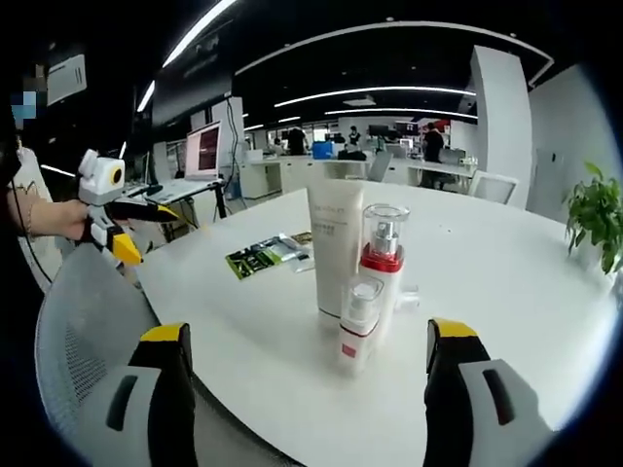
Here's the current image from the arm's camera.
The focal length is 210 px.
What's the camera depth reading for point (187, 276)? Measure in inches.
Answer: about 14.9 inches
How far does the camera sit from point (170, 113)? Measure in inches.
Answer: about 25.3 inches
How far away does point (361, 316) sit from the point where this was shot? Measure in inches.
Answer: about 5.7 inches
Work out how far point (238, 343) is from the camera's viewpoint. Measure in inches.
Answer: about 9.2 inches
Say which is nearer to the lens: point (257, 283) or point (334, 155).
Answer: point (257, 283)
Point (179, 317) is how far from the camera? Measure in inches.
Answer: about 10.6 inches
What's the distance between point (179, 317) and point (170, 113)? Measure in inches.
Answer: about 34.1 inches
